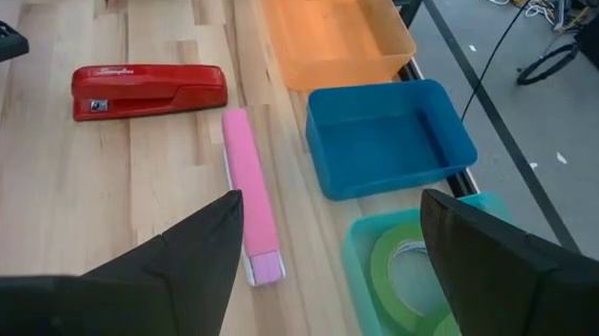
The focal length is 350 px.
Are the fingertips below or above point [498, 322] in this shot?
Above
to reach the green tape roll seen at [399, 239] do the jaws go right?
Yes
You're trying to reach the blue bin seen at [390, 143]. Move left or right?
right
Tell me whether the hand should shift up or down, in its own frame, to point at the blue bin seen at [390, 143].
down
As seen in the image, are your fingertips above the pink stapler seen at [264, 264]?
Yes
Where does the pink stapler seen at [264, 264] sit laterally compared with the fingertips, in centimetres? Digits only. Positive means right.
-4.8
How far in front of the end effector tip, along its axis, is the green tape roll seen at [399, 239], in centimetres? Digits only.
22.7
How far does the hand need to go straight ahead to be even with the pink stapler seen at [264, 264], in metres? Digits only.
0.174
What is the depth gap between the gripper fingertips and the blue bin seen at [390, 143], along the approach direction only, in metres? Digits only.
0.347
